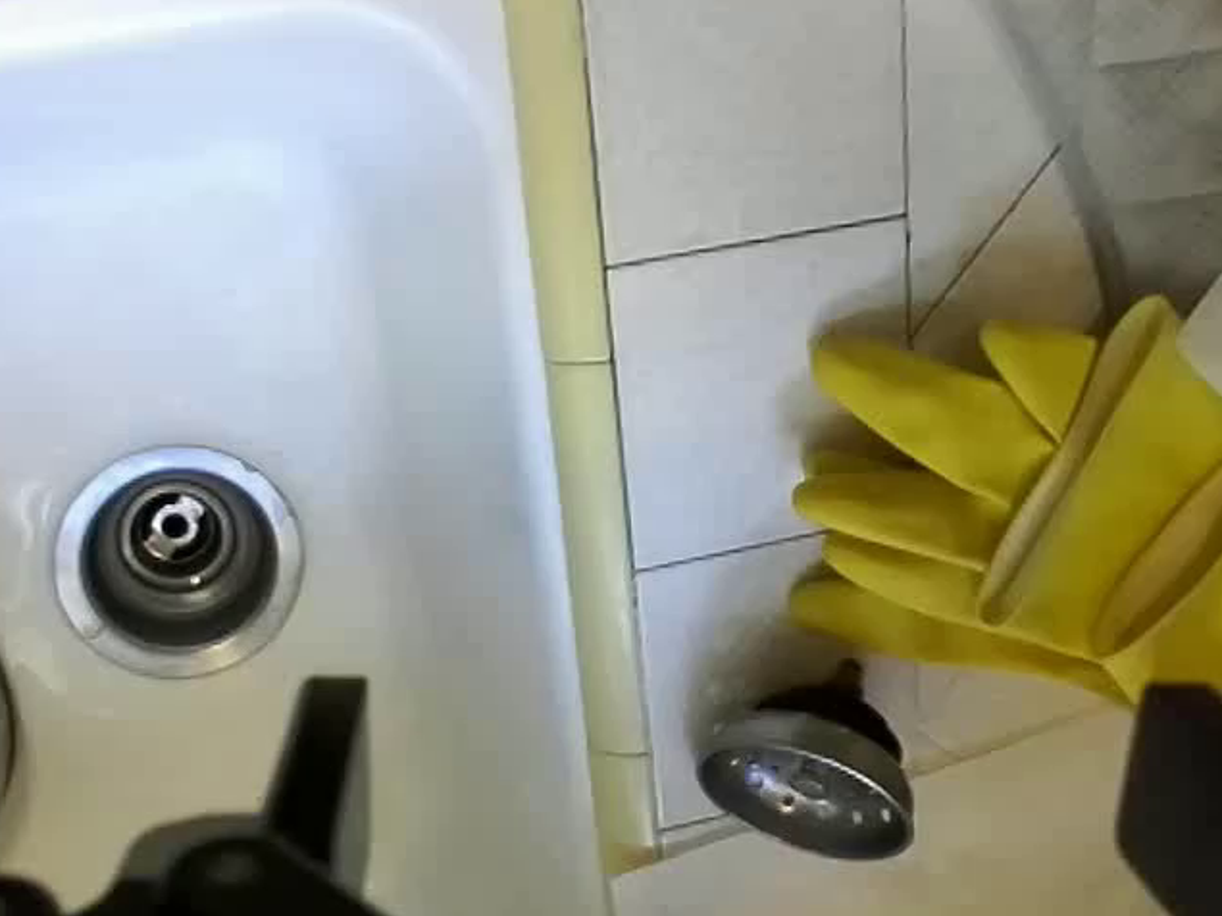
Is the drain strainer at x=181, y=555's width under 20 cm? yes
